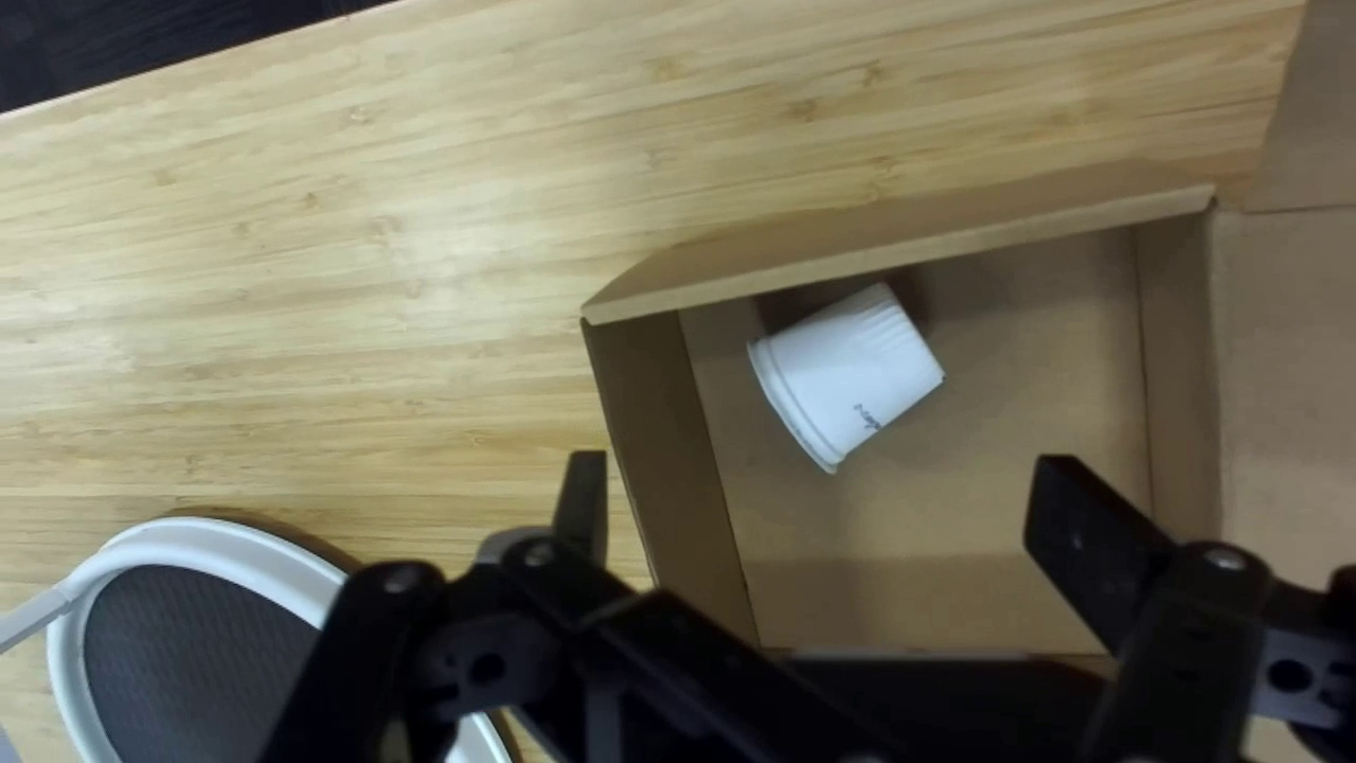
The 3D distance between the white paper cup at pixel (844, 369) and the cardboard box at pixel (1075, 298) comes to 8 cm.
The width across the white paper cup works out to 5 cm.
From the viewpoint of this photo, the white paper cup is 23 cm away.
Relative to the camera, the cardboard box at pixel (1075, 298) sits at a depth of 24 cm.
